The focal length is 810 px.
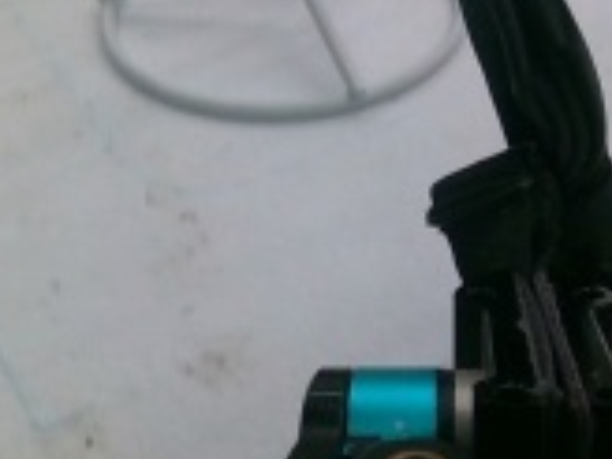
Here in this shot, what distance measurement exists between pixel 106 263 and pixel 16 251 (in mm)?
26

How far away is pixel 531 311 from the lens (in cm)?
10.2

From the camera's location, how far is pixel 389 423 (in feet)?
0.290

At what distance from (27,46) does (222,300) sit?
0.483 ft

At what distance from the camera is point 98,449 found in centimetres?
19.7

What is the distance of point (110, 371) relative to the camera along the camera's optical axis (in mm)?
213

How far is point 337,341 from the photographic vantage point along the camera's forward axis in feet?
0.699

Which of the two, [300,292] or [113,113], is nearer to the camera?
[300,292]

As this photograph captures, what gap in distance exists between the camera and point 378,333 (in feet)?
0.699

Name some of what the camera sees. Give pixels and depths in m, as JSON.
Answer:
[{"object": "bow", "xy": [535, 39], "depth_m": 0.108}]

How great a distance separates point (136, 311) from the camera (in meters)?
0.226

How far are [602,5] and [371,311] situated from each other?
18.1 centimetres

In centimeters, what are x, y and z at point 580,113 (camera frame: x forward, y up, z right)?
(11.0, 1.6, 3.8)

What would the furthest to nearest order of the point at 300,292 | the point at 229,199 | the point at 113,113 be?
the point at 113,113 → the point at 229,199 → the point at 300,292

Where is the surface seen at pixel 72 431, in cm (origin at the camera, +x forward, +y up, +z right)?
(20.2, -4.8, -5.4)

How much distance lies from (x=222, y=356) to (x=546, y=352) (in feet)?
0.437

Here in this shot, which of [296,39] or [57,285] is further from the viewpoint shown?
[296,39]

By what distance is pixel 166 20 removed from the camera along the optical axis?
328 millimetres
